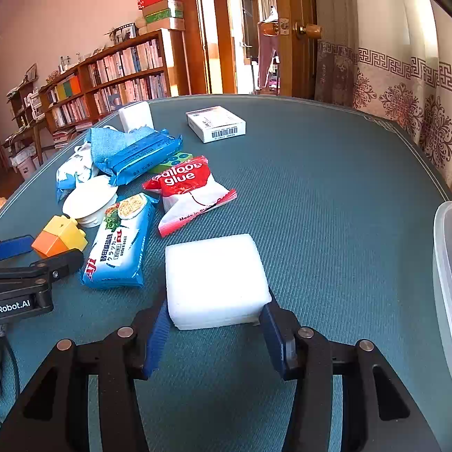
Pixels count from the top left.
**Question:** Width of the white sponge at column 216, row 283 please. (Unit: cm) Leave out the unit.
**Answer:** 5.0

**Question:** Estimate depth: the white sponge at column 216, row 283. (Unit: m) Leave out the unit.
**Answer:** 0.104

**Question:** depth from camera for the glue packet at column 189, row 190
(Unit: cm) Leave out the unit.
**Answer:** 16.4

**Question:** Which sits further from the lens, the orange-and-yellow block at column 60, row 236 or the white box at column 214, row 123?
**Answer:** white box

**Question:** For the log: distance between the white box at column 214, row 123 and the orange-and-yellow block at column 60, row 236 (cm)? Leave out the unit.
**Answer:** 23.5

